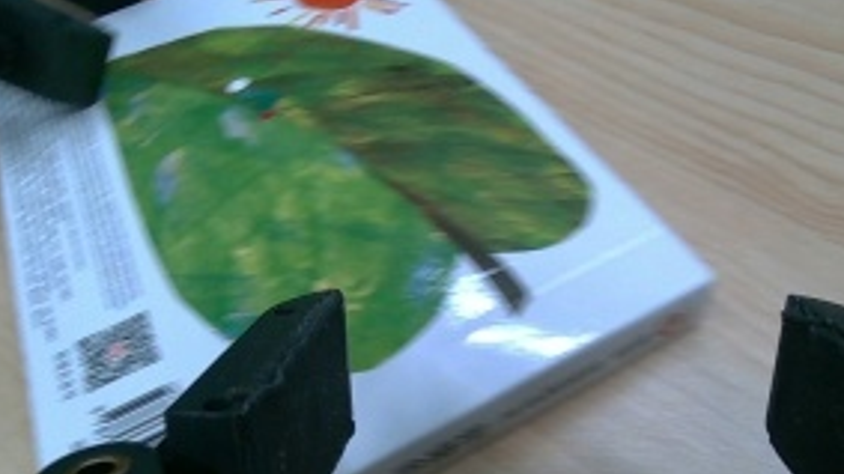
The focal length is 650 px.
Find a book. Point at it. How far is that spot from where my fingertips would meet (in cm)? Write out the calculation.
Where the fingertips would meet: at (557, 350), depth ≈ 11.2 cm
Book: at (311, 150), depth ≈ 16.1 cm
Forward = object depth - fingertip depth = 16.1 - 11.2 = 4.9 cm
Right of the fingertips ≈ -5.7 cm
Down from the fingertips ≈ -4.7 cm
Distance = √(forward² + right² + down²) = √(4.9² + (-5.7)² + (-4.7)²) = 8.9 cm
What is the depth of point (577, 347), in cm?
12.8
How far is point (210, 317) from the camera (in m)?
0.125
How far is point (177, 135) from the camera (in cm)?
16.9
